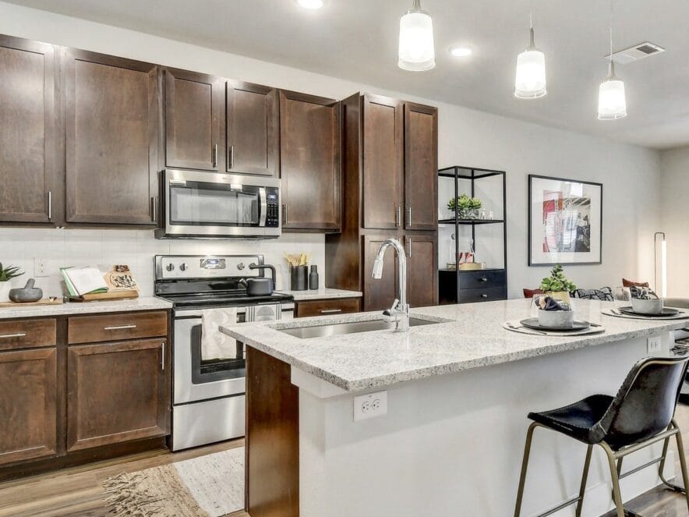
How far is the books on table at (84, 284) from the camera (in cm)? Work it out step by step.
Endpoints: (64, 283), (108, 283)
True size: about 27.3 cm
Size in pixels = 108 - 64 = 44 px
Focal length: about 530 px
Distance = focal length * true size / size in pixels = 530 * 27.3 / 44 = 328.8 cm
